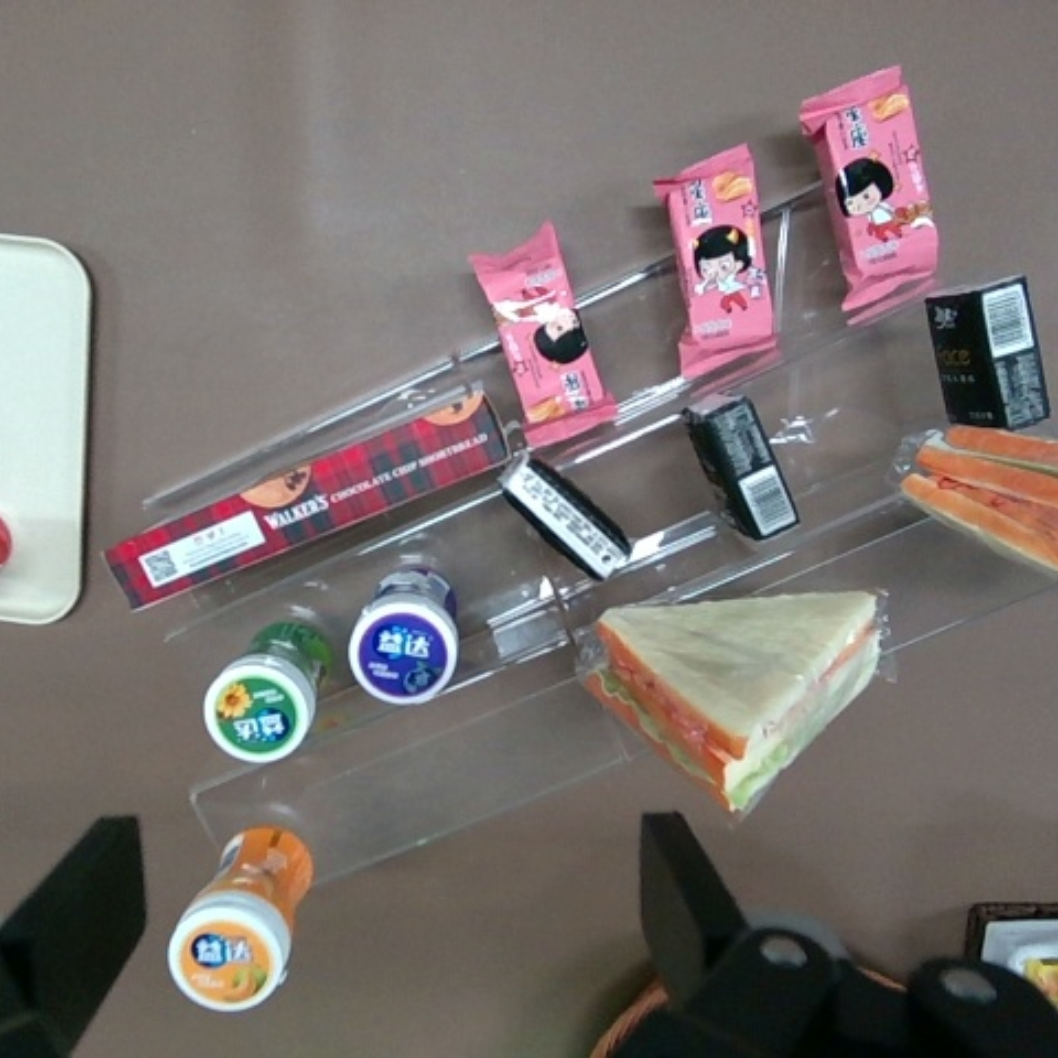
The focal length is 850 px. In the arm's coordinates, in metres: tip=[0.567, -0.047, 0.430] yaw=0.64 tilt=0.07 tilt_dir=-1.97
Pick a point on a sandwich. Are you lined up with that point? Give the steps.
Sandwich: pixel (1056, 505)
Where the gripper would land: (478, 508)
Offset right in the picture ≈ 0.253 m
Offset up in the picture ≈ 0.025 m
Picture right, in the arm's axes = (cos(yaw), sin(yaw)) = (cos(0.64), sin(0.64)) = (0.802, 0.597)
Picture up, in the arm's axes = (-sin(yaw), cos(yaw)) = (-0.597, 0.802)
Move = offset right × picture right + offset up × picture up = 0.253 × (0.802, 0.597) + 0.025 × (-0.597, 0.802) = (0.188, 0.171) m
Target = tip + move = (0.567, -0.047) + (0.188, 0.171) = (0.755, 0.124) m
Distance to move = √(0.188² + 0.171²) = 0.254 m
Lined up (within 0.02 m)? 0.254 ≥ 0.02, so no
